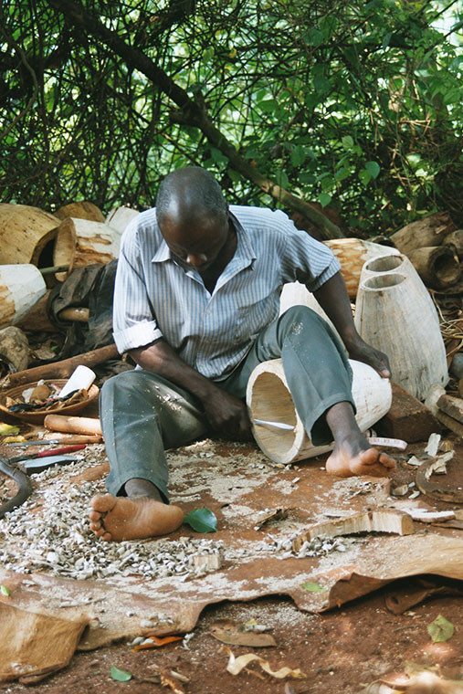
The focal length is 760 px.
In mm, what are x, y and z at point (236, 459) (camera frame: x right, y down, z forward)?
(18, 448, 3010)

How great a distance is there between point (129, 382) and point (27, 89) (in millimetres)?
3225

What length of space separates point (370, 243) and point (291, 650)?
313 centimetres

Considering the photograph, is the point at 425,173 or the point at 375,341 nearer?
the point at 375,341

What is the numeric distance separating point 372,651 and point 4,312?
10.8 ft

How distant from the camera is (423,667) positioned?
150 cm

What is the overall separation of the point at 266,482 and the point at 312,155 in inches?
104

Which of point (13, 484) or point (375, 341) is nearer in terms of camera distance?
point (13, 484)

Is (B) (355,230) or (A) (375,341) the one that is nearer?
(A) (375,341)

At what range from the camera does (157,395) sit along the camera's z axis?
2822mm

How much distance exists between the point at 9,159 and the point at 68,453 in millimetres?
2714

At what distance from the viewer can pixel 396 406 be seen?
10.4 feet

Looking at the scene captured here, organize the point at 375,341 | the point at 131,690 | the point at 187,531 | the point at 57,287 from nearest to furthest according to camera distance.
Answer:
the point at 131,690 → the point at 187,531 → the point at 375,341 → the point at 57,287

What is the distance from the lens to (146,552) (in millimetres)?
2221

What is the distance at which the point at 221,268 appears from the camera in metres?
2.89

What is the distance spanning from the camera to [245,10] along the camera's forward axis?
16.2 feet

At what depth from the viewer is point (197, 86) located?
16.7 ft

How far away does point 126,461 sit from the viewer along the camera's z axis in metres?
2.45

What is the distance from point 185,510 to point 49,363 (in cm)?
193

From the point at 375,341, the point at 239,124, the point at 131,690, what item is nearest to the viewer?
the point at 131,690

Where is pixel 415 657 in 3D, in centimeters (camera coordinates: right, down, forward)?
(38, 64, 155)

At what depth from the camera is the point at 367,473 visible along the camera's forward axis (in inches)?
86.9

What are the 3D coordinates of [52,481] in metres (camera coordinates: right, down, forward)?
(-0.68, 0.51, 2.89)
